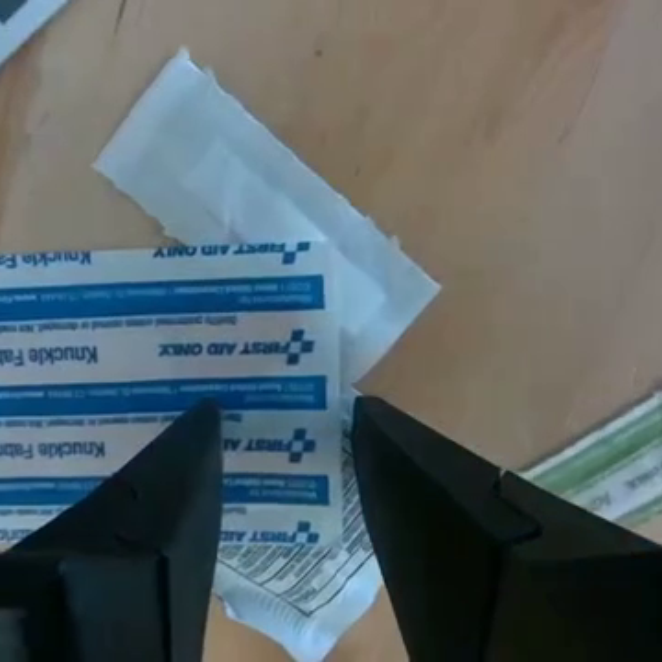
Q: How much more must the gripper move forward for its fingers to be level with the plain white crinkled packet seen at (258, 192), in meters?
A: Around 0.009 m.
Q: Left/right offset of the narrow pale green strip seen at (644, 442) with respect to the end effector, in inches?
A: 2.5 in right.
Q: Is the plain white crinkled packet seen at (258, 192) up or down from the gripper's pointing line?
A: Up.
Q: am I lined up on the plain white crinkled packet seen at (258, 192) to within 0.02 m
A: No.
